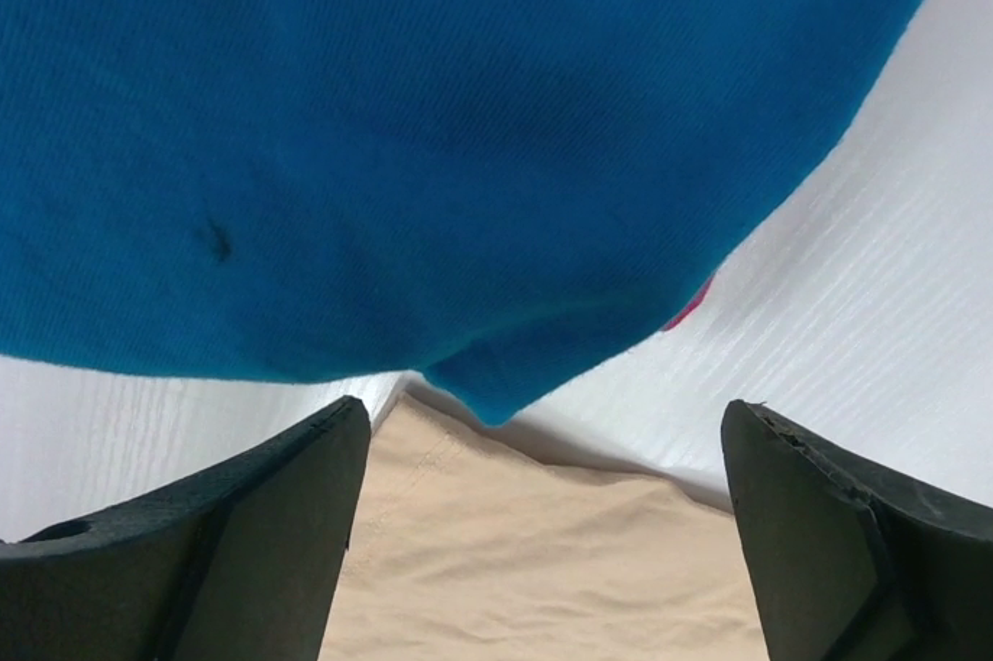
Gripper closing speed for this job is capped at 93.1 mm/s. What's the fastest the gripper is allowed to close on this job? 93.1 mm/s
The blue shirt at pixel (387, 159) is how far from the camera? The depth is 7.9 cm.
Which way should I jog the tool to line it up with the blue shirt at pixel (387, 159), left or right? For the blue shirt at pixel (387, 159), it's left.
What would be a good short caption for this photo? Gripper poised over folds of fabric
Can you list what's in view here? Blue cloth, beige cloth, a bit of red, white surface, two dark gripper fingers
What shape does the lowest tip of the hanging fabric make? A blunt point
